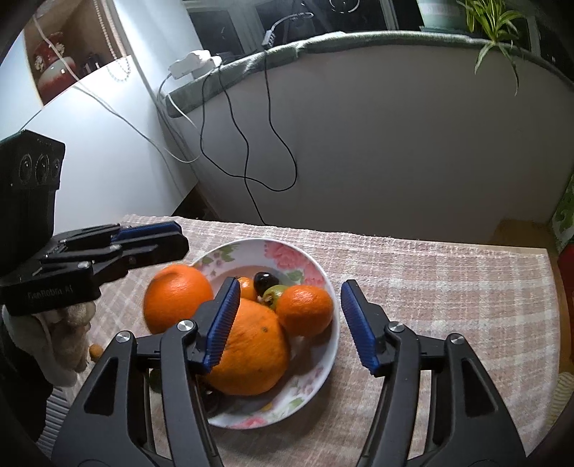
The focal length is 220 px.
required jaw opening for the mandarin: 3.9cm
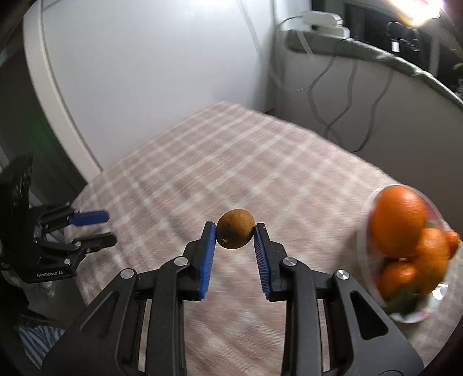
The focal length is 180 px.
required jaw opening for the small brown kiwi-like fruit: 2.6cm
